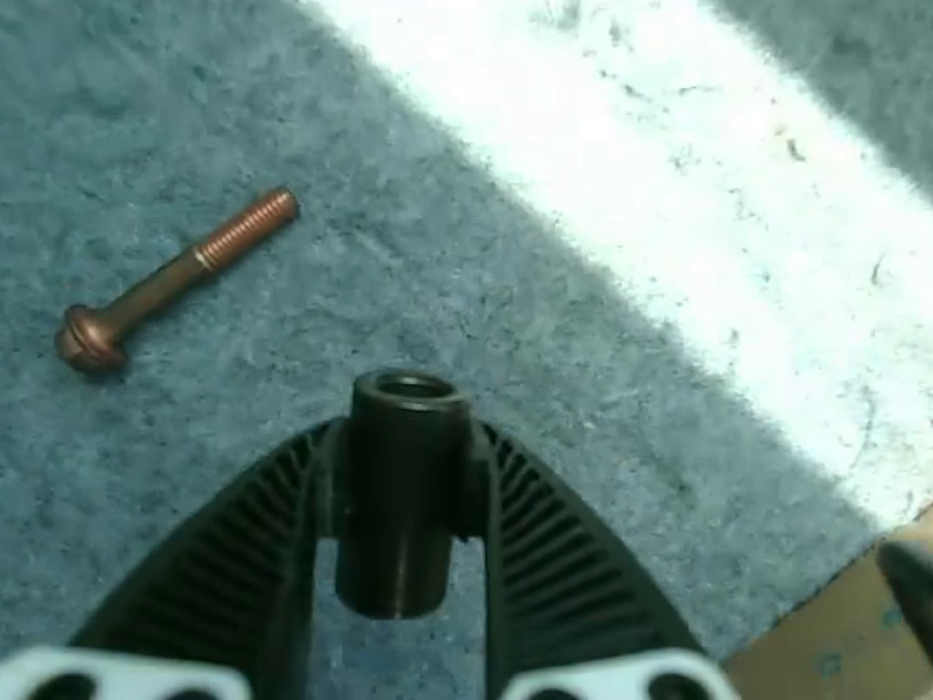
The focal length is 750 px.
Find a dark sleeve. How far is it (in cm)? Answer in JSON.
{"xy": [399, 526], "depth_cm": 12.2}
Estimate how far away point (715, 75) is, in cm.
20.3
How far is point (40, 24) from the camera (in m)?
0.198
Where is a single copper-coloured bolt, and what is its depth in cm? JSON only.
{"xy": [175, 280], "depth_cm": 20.3}
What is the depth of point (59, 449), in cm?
22.0
